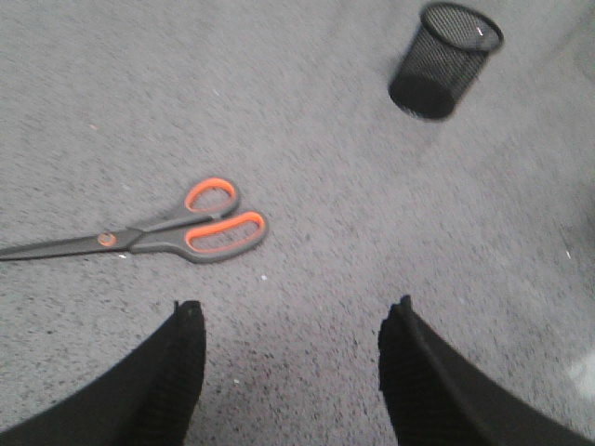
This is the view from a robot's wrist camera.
Between the spot at (x=147, y=124) and the spot at (x=217, y=59), the nearer to the camera turns out to be the spot at (x=147, y=124).
The scene depth at the spot at (x=400, y=19) is 64 cm.
Of the spot at (x=499, y=327) and the spot at (x=575, y=150), nearest the camera position is the spot at (x=499, y=327).
Of the spot at (x=427, y=200) and the spot at (x=159, y=332), the camera is farther from the spot at (x=427, y=200).
The real-world distance between the spot at (x=427, y=200) and the spot at (x=217, y=59) is approximately 27 cm.
